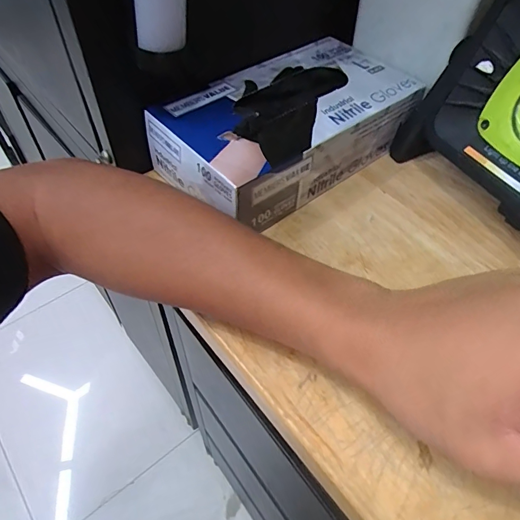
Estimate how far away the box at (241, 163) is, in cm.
36.4
